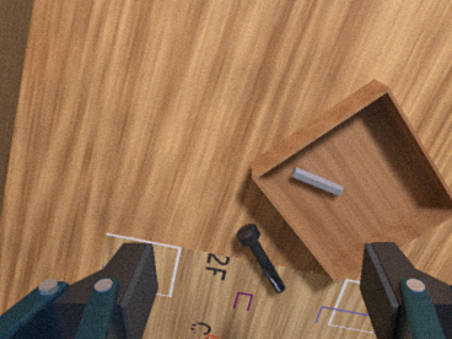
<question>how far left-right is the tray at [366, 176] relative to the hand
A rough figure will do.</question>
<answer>7 centimeters right to line up with the tray.</answer>
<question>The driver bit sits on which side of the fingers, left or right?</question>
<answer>For the driver bit, it's right.</answer>
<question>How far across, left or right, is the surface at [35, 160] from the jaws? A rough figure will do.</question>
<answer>I'd say 14 centimeters left.</answer>
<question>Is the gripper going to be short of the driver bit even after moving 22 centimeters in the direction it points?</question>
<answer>No</answer>
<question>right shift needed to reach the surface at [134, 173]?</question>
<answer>No</answer>
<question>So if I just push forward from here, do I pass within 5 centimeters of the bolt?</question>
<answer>No</answer>
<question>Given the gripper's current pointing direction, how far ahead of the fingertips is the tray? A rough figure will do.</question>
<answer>12 centimeters in the pointing direction.</answer>
